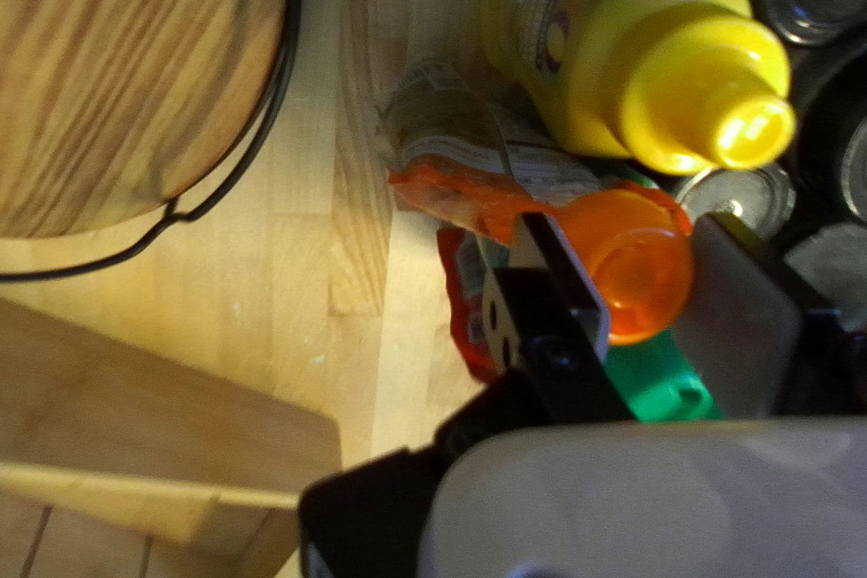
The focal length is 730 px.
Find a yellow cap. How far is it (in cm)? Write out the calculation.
Pixel: (705, 116)
Endpoints: (624, 94), (788, 79)
Apparent size = √((788 − 624)² + (94 − 79)²) = 165 px
Actual size ≈ 3.7 cm
Depth = focal length × actual size / apparent size = 730 × 3.7 / 165 = 16.4 cm
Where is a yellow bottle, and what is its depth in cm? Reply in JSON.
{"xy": [653, 71], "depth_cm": 17.2}
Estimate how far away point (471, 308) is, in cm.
28.8
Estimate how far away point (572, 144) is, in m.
0.217
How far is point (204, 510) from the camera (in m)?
0.427
